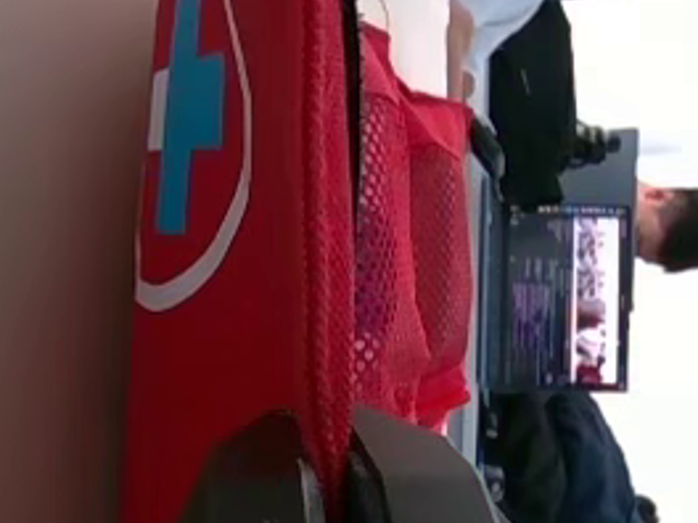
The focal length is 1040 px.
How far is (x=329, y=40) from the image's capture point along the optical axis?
93mm

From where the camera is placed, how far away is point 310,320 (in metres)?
0.084

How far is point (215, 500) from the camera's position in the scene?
7.0 centimetres

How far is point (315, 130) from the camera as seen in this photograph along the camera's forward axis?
9.0 centimetres

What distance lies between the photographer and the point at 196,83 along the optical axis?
0.411ft

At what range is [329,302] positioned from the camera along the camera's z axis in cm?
8.5

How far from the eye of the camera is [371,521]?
72 millimetres

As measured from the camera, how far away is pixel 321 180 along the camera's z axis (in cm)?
8.8
